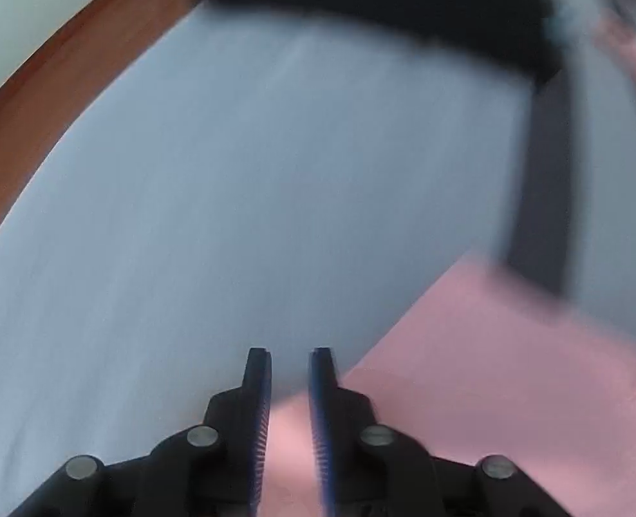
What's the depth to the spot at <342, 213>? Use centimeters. 19.4
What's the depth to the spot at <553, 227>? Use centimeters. 18.2
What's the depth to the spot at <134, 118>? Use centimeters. 23.8
